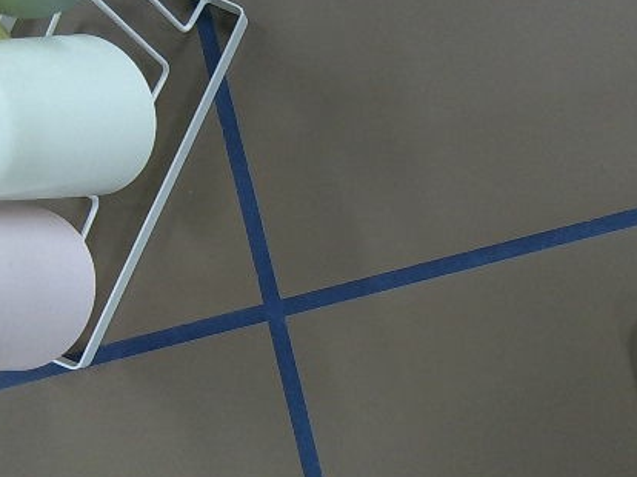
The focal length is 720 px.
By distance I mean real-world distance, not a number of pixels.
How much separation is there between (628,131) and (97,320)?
1.072 ft

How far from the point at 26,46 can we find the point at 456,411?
28.2cm

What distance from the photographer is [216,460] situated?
0.41 metres

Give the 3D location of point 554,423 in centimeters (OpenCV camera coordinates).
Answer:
(13.3, 10.5, 39.6)

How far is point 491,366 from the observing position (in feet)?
1.32

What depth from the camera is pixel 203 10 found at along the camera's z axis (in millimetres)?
434

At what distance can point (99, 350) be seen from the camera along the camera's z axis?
0.42 metres

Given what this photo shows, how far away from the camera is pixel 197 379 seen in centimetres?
41.5

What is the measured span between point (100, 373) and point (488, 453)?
0.23m

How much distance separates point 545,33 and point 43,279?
30.5 centimetres

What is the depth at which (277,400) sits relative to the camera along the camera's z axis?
410 mm

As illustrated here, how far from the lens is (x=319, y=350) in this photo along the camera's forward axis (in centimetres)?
41.1

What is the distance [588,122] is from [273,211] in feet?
0.63

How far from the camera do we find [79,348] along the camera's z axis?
0.42 meters

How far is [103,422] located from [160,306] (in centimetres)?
7.2

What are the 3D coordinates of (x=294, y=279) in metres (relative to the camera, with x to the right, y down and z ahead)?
(-0.014, 0.024, 0.416)

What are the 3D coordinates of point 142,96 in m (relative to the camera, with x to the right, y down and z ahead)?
(-0.080, -0.065, 0.331)

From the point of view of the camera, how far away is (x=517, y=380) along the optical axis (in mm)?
400
